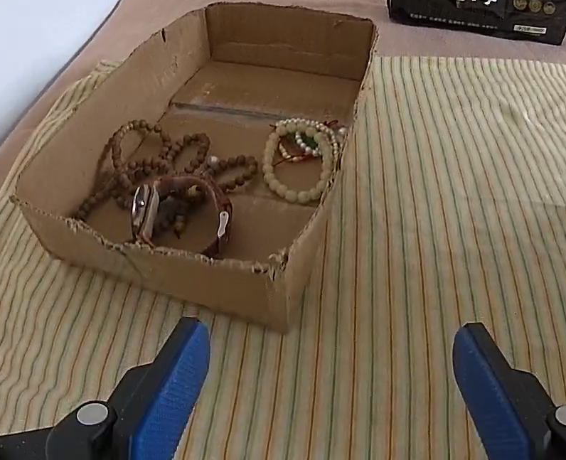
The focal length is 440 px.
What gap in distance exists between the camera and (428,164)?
0.295m

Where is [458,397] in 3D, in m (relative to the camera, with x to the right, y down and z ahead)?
(0.083, 0.082, 0.189)

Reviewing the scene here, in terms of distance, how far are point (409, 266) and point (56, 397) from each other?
0.209 m

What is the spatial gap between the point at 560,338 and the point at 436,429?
0.089 meters

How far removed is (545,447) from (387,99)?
33.1 cm

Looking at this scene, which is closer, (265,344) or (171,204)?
(265,344)

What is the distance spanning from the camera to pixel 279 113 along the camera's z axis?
330mm

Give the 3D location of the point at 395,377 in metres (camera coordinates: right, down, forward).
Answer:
(0.054, 0.072, 0.201)

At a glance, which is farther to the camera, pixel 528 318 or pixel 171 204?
pixel 171 204

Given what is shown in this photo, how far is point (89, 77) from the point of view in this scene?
0.395 metres

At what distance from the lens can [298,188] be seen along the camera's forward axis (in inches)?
11.09

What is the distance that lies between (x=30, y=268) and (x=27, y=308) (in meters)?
0.031

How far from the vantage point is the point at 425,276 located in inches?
9.31

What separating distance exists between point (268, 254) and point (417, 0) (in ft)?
1.236

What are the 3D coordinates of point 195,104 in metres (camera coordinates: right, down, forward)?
(-0.072, -0.101, 0.343)

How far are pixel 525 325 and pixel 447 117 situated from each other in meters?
0.191

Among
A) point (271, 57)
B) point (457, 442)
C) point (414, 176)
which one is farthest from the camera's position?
point (271, 57)

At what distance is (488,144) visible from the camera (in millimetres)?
308

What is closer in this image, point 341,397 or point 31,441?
point 31,441

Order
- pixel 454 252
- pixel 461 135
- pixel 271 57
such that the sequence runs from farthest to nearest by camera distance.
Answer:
pixel 271 57, pixel 461 135, pixel 454 252

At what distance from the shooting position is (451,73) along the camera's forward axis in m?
0.382

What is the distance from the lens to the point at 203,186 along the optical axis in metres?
0.250

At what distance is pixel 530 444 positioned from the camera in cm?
6.3
